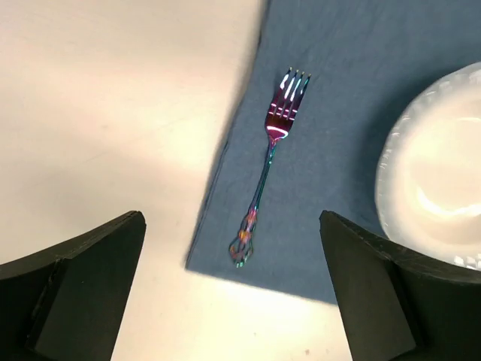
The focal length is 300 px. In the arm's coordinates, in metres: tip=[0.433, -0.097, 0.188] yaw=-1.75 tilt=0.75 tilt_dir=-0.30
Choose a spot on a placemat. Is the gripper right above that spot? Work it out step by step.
Placemat: at (373, 53)
Where the gripper would land: (219, 180)
Error right in the image ≈ 0.147 m
Error up in the image ≈ 0.121 m
Image right, in the arm's axes = (cos(yaw), sin(yaw)) = (cos(-1.75), sin(-1.75)) = (-0.178, -0.984)
Image up, in the arm's axes = (-sin(yaw), cos(yaw)) = (0.984, -0.178)
Move = error right × image right + error up × image up = 0.147 × (-0.178, -0.984) + 0.121 × (0.984, -0.178) = (0.093, -0.166) m
New position = tip + move = (0.433, -0.097) + (0.093, -0.166) = (0.526, -0.263) m
Length of the move = √(0.093² + (-0.166)²) = 0.190 m
Lined up (within 0.02 m)? 0.190 ≥ 0.02, so no
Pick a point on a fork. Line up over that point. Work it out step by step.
Fork: at (286, 101)
Where the gripper would land: (219, 180)
Error right in the image ≈ 0.065 m
Error up in the image ≈ 0.076 m
Image right, in the arm's axes = (cos(yaw), sin(yaw)) = (cos(-1.75), sin(-1.75)) = (-0.178, -0.984)
Image up, in the arm's axes = (-sin(yaw), cos(yaw)) = (0.984, -0.178)
Move = error right × image right + error up × image up = 0.065 × (-0.178, -0.984) + 0.076 × (0.984, -0.178) = (0.063, -0.077) m
New position = tip + move = (0.433, -0.097) + (0.063, -0.077) = (0.496, -0.174) m
Length of the move = √(0.063² + (-0.077)²) = 0.099 m
Already lined up (within 0.02 m)? 0.099 ≥ 0.02, so no
